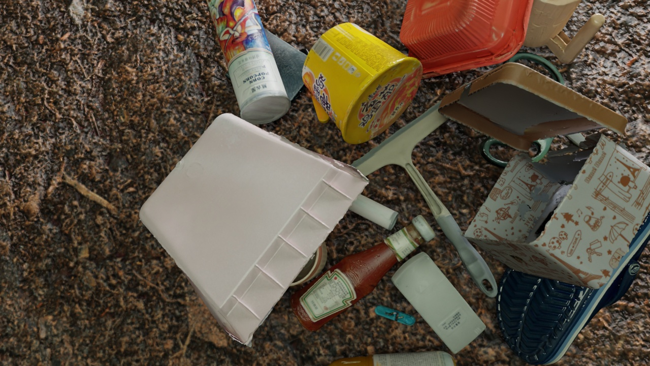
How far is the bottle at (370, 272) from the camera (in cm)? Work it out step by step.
Edges: (297, 317), (428, 225)
True size parallel to the image plane ≈ 20.8 cm
Size in the image = √((428 − 297)² + (317 − 225)²) = 160 px
Focal length ≈ 470 px
Depth = focal length × true size / size in the image = 470 × 20.8 / 160 = 61.1 cm
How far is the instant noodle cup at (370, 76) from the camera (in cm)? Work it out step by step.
Edges: (307, 55), (405, 110)
True size parallel to the image plane ≈ 15.1 cm
Size in the image = √((405 − 307)² + (110 − 55)²) = 112 px
Depth = focal length × true size / size in the image = 470 × 15.1 / 112 = 63.4 cm
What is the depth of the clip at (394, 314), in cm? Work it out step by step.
Edges: (374, 308), (415, 322)
True size parallel to the image plane ≈ 5.6 cm
Size in the image = √((415 − 374)² + (322 − 308)²) = 43 px
Depth = focal length × true size / size in the image = 470 × 5.6 / 43 = 61.2 cm
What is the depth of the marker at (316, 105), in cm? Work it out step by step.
Edges: (300, 49), (324, 123)
True size parallel to the image plane ≈ 11.6 cm
Size in the image = √((324 − 300)² + (123 − 49)²) = 78 px
Depth = focal length × true size / size in the image = 470 × 11.6 / 78 = 69.9 cm
